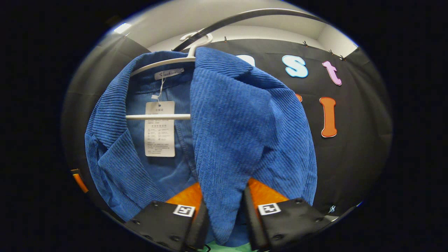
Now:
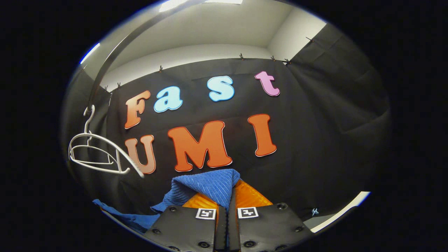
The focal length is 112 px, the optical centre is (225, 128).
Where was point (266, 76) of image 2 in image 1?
[330, 66]
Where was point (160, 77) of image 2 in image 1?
[227, 46]
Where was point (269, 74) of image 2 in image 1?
[332, 65]
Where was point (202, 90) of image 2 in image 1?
[278, 64]
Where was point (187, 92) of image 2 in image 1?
[263, 63]
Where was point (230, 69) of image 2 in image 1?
[300, 51]
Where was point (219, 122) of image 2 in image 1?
[298, 96]
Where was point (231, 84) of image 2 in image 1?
[304, 65]
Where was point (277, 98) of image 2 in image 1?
[339, 87]
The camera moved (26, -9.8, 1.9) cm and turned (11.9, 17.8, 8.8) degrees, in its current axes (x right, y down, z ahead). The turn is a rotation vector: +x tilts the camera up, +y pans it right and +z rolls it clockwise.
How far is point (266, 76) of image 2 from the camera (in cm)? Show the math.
Same point in image 1: (330, 66)
Lens distortion: too large to triangulate
Depth ≈ 81.1 cm
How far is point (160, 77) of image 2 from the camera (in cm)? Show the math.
Same point in image 1: (227, 46)
Lens distortion: too large to triangulate
Depth ≈ 80.2 cm
